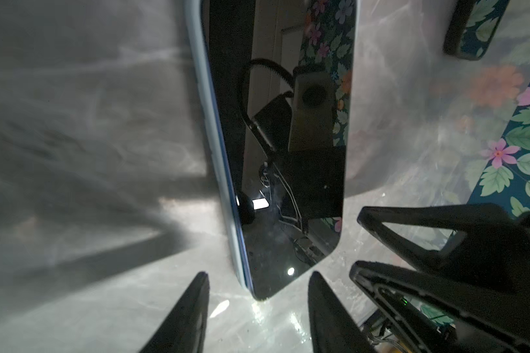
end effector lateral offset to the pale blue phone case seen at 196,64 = Left by 0.021 meters.
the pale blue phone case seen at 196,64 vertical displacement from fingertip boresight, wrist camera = Up by 0.082 meters.
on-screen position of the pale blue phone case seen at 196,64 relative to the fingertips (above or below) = Above.
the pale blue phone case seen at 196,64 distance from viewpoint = 0.077 meters.
